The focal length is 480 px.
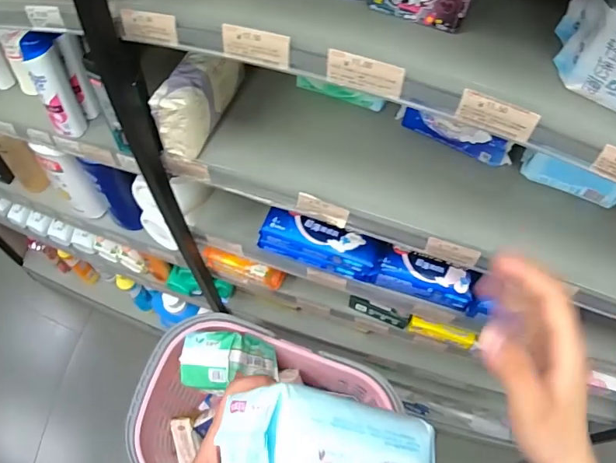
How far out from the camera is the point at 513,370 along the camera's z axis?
0.802ft

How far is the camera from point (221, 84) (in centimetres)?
51.9

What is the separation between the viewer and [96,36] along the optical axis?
34.9 centimetres

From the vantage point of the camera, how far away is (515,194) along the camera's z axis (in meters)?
0.52

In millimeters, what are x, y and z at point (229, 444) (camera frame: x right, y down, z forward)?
(-56, 136, 287)

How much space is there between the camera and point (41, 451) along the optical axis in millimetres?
1281

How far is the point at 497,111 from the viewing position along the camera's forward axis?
30.4 cm

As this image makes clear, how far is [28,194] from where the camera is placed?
0.86m

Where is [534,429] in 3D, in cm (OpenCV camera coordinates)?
(13.0, 11.6, 24.0)

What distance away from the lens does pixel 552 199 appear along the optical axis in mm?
511

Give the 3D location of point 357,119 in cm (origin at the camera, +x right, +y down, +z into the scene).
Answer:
(5.6, -13.5, 56.5)

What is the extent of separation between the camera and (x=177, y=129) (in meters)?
0.48
